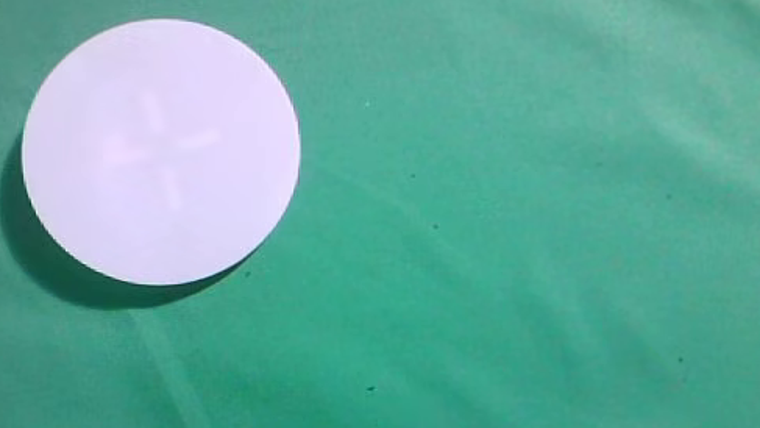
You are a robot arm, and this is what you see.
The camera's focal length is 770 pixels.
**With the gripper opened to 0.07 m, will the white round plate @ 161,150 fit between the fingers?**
no

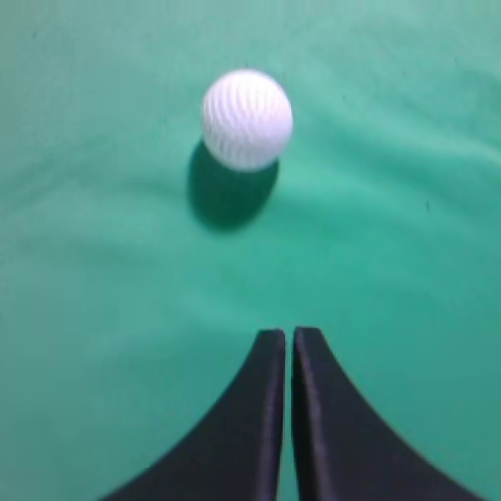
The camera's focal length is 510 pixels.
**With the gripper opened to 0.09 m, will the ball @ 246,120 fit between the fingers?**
yes

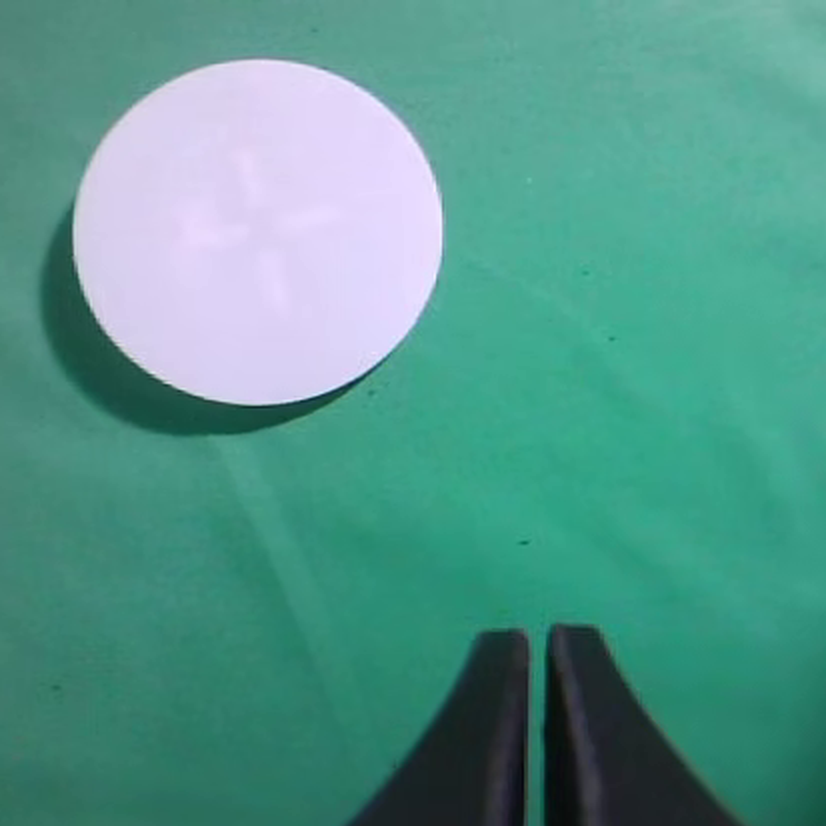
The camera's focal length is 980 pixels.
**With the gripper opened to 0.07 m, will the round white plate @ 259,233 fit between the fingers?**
no

